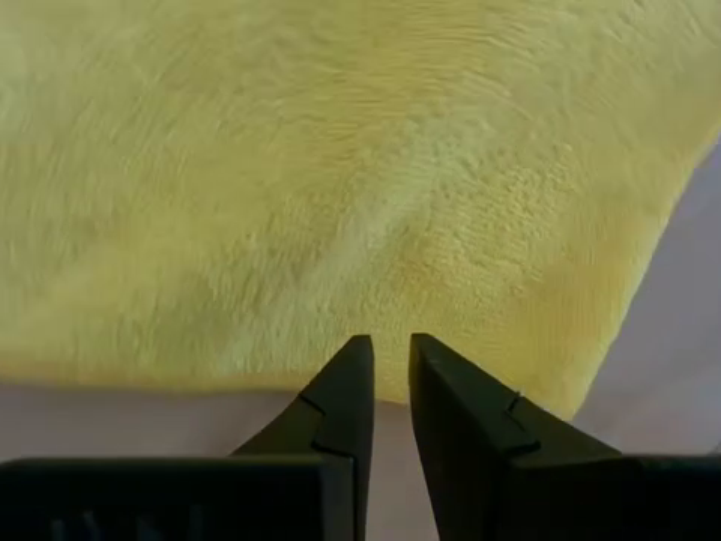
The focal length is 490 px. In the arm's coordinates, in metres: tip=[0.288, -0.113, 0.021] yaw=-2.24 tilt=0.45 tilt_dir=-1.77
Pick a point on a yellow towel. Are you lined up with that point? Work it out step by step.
Yellow towel: pixel (185, 187)
Spot straight below the gripper: (334, 330)
Error right in the image ≈ -0.038 m
Error up in the image ≈ 0.039 m
Image right, in the arm's axes = (cos(yaw), sin(yaw)) = (cos(-2.24), sin(-2.24)) = (-0.620, -0.784)
Image up, in the arm's axes = (-sin(yaw), cos(yaw)) = (0.784, -0.620)
Move = error right × image right + error up × image up = -0.038 × (-0.620, -0.784) + 0.039 × (0.784, -0.620) = (0.054, 0.006) m
Target = tip + move = (0.288, -0.113) + (0.054, 0.006) = (0.342, -0.107) m
Distance to move = √(0.054² + 0.006²) = 0.054 m
Lined up (within 0.02 m)? 0.054 ≥ 0.02, so no
